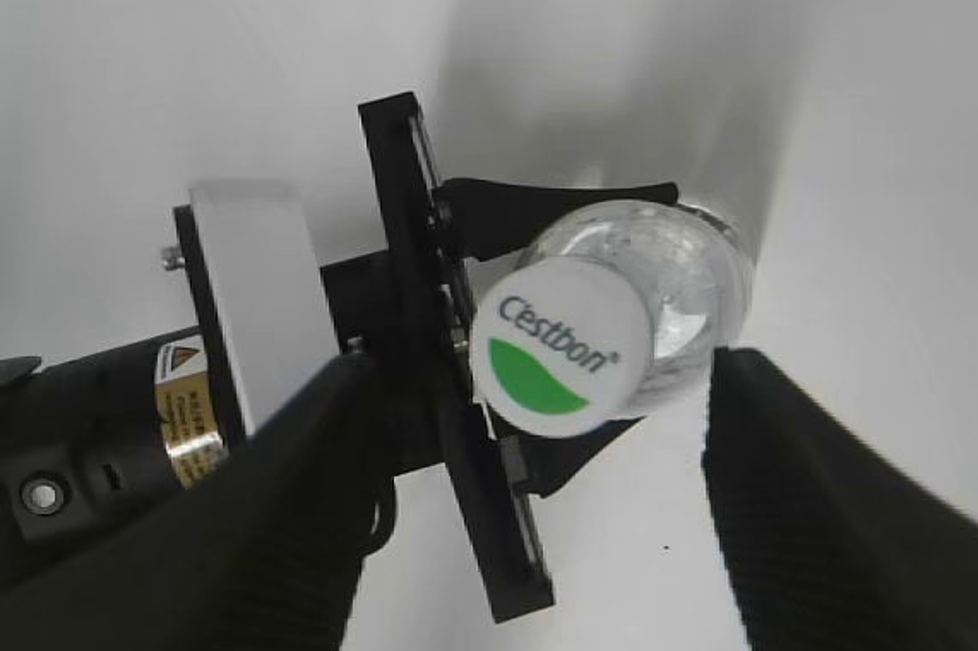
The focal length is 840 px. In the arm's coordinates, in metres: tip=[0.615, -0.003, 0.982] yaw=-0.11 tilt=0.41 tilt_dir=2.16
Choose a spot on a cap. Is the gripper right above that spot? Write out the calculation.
Cap: at (560, 341)
Going straight down, the gripper lands at: (589, 357)
Offset right in the picture ≈ -0.005 m
Offset up in the picture ≈ 0.002 m
Picture right, in the arm's axes = (cos(yaw), sin(yaw)) = (cos(-0.11), sin(-0.11)) = (0.994, -0.110)
Picture up, in the arm's axes = (-sin(yaw), cos(yaw)) = (0.110, 0.994)
Move = offset right × picture right + offset up × picture up = -0.005 × (0.994, -0.110) + 0.002 × (0.110, 0.994) = (-0.005, 0.003) m
Target = tip + move = (0.615, -0.003) + (-0.005, 0.003) = (0.610, 0.000) m
Length of the move = √((-0.005)² + 0.003²) = 0.006 m
Lined up (within 0.02 m)? 0.006 < 0.02, so yes
